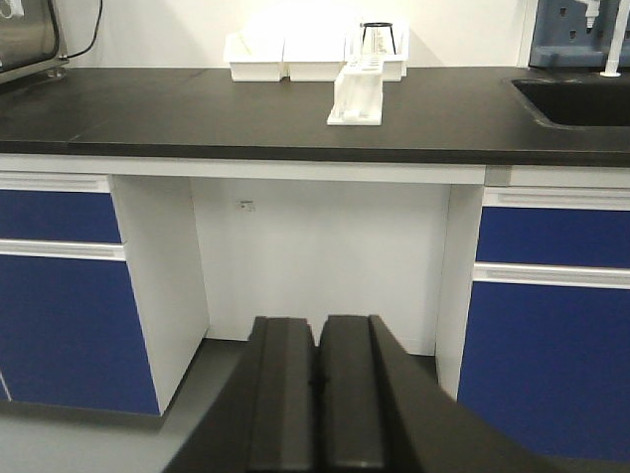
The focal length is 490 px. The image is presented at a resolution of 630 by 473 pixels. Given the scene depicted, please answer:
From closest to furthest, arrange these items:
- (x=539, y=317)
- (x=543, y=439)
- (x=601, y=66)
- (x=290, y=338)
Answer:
1. (x=290, y=338)
2. (x=539, y=317)
3. (x=543, y=439)
4. (x=601, y=66)

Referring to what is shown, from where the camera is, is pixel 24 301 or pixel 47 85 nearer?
pixel 24 301

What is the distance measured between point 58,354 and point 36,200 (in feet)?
1.252

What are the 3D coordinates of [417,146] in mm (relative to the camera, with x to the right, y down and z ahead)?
(164, -144, 784)

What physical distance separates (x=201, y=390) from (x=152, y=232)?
499mm

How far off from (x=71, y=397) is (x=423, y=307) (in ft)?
2.944

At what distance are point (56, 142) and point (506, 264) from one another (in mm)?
812

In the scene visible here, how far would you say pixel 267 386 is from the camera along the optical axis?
8.8 centimetres

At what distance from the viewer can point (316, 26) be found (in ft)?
4.601

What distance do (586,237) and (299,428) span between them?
87.0cm

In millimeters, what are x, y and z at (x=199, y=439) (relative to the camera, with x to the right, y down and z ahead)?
(-17, 30, 74)

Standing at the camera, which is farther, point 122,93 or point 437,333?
point 437,333

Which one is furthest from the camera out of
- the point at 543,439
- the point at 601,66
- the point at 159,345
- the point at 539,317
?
the point at 601,66

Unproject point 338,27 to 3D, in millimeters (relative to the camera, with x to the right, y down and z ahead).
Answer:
(67, -597, 1393)

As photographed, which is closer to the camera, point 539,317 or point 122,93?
point 539,317

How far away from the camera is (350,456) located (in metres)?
0.076

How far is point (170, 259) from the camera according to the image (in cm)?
117.7

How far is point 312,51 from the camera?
1431 mm

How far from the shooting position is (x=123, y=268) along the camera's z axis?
3.252 feet

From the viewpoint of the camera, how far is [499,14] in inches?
51.88

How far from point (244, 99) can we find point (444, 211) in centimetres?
54.1

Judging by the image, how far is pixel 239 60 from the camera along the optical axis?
4.120ft

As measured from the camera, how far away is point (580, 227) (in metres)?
0.814
